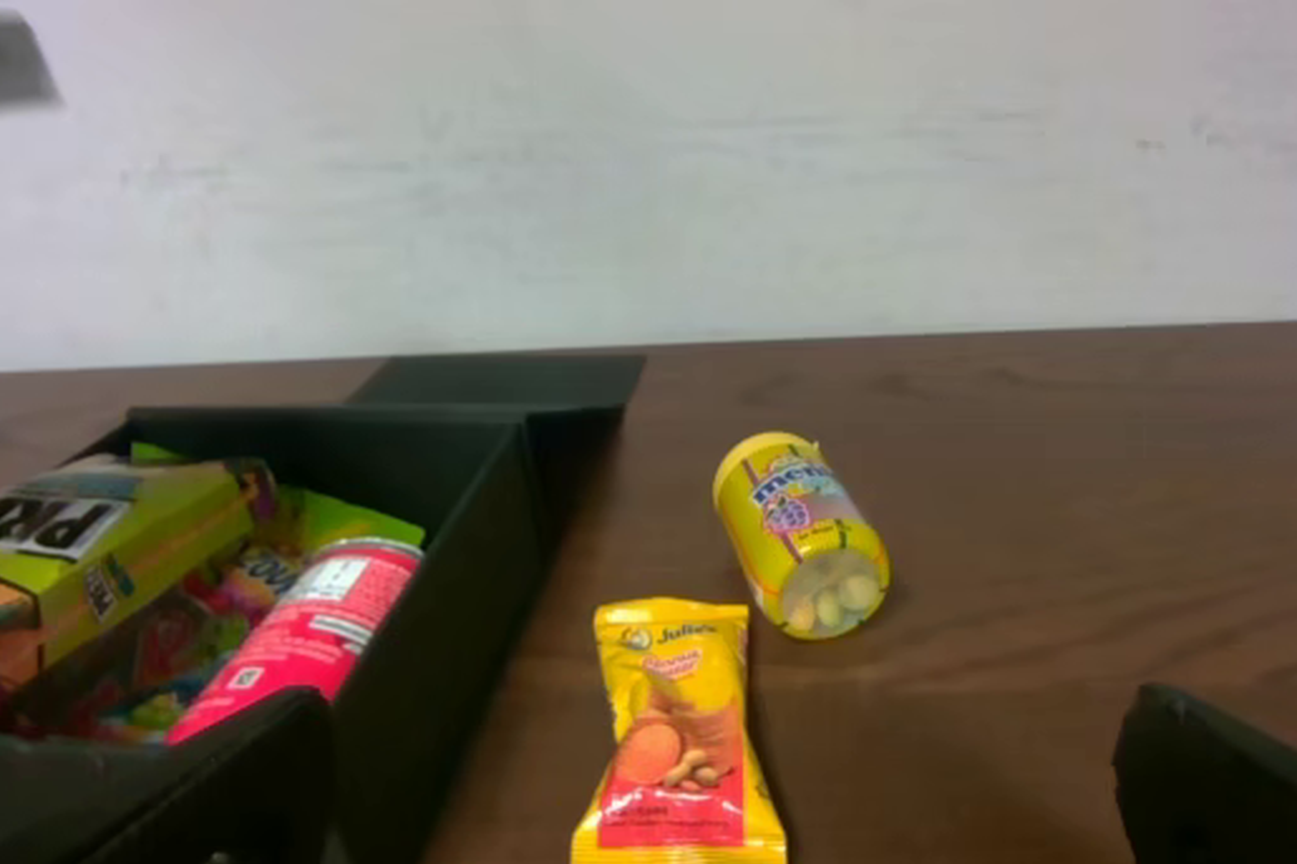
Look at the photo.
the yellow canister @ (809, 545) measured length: 9.6 cm
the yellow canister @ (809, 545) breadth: 5.1 cm
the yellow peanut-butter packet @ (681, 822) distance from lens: 24.9 cm
